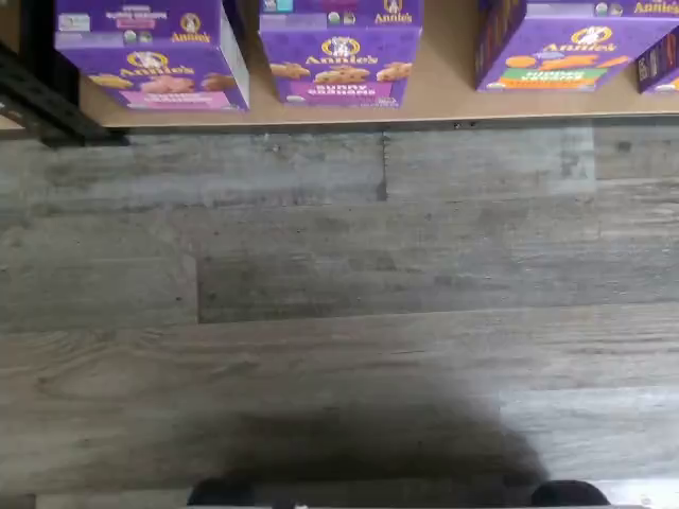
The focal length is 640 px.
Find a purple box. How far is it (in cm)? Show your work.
Position in the image: (335, 52)
Edge pixels: (266, 54), (415, 54)
Size in the image = 415 - 266 = 149 px
Actual size ~ 13.6 cm
Distance = focal length * actual size / size in the image = 640 * 13.6 / 149 = 58.4 cm
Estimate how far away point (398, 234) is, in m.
0.799
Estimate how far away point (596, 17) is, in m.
0.544
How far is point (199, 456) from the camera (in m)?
0.779
